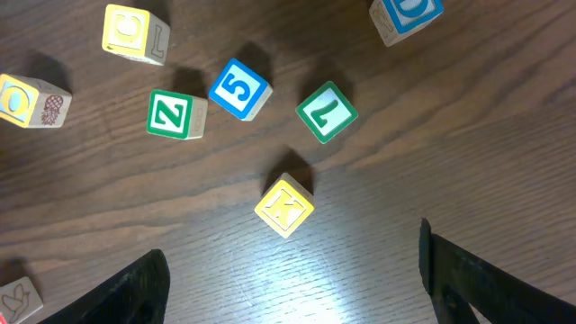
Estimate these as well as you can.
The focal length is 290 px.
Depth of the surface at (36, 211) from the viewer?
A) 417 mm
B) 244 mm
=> B)
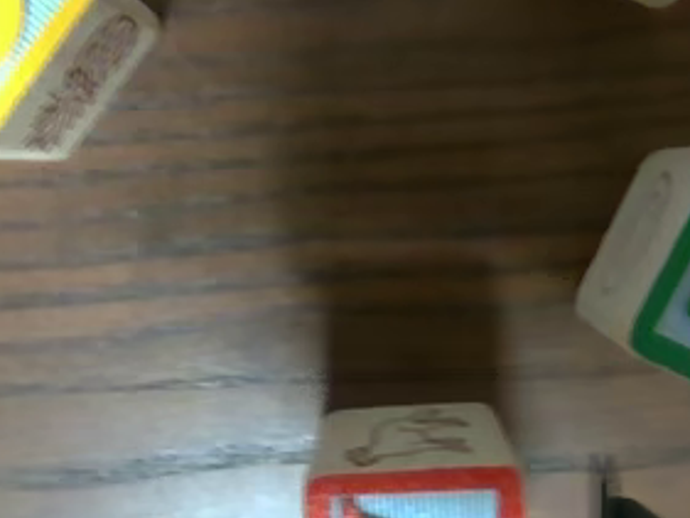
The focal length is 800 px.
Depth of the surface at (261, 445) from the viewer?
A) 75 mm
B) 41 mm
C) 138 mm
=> C)
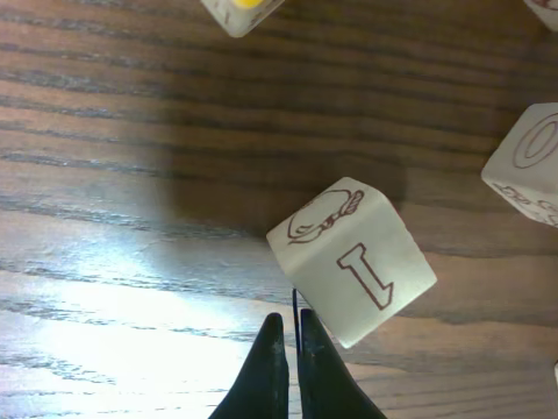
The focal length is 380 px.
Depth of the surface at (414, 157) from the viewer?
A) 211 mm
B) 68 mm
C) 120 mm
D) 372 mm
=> C)
